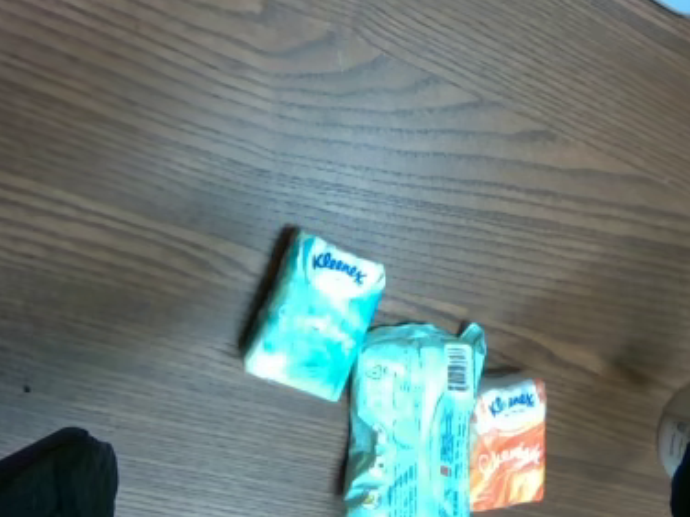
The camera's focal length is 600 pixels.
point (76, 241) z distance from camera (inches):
11.5
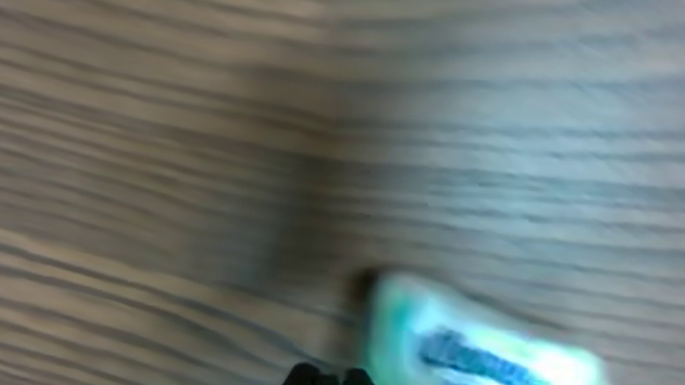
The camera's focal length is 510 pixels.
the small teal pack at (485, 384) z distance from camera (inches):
4.2
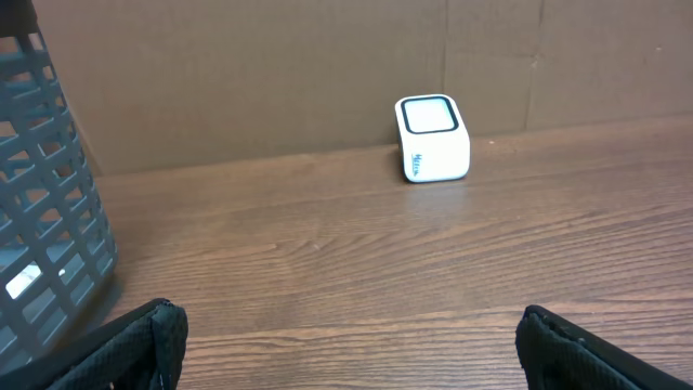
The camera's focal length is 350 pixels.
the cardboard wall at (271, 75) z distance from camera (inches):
22.6
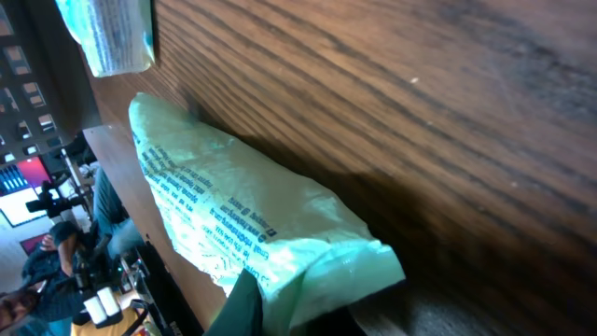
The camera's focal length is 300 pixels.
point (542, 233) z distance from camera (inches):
1.9
